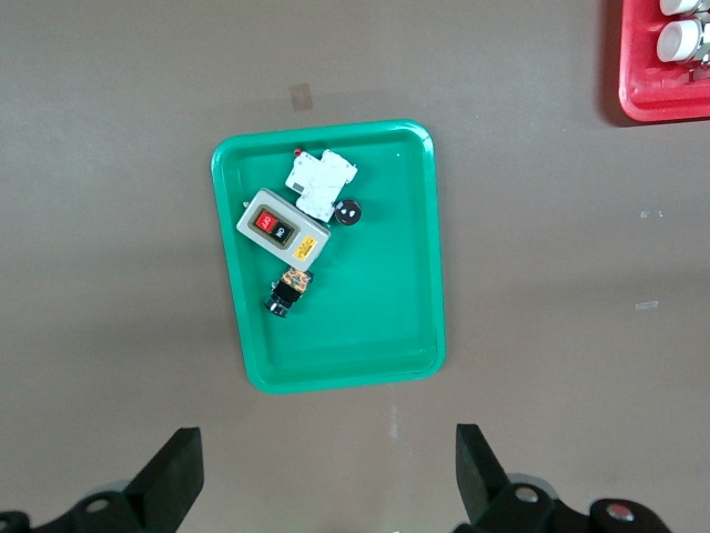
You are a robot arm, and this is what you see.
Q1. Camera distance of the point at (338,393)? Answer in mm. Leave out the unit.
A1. 607

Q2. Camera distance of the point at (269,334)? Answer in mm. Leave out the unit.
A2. 582

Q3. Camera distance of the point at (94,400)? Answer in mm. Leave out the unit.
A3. 597

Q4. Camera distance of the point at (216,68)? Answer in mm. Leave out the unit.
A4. 502

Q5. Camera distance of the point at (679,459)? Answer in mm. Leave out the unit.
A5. 654

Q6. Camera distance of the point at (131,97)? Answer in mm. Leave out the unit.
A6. 506

